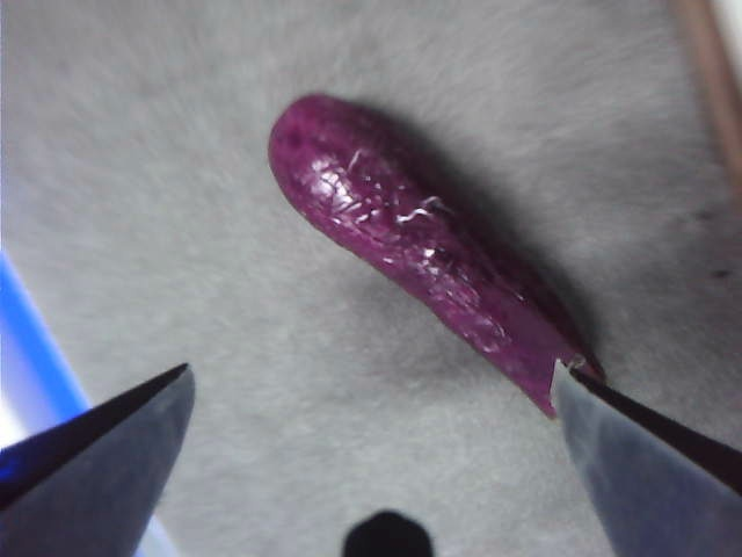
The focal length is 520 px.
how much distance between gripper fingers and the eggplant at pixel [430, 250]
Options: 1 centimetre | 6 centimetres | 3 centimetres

6 centimetres

